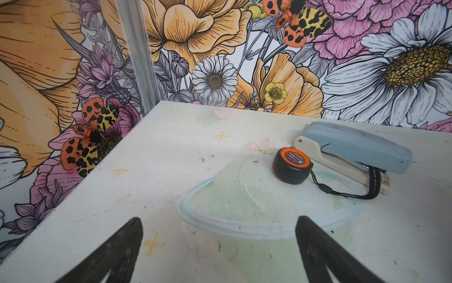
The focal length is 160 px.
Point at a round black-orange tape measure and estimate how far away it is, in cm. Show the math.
Location: (292, 164)
Endpoints: (284, 182), (299, 150)
Span in the image = √((299 - 284)² + (182 - 150)²) = 35 px
Actual span ≈ 5.6 cm
Depth = focal length × actual span / span in the image = 160 × 5.6 / 35 = 25.6 cm
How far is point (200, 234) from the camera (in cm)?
19.8
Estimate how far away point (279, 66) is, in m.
0.391
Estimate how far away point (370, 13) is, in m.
0.310
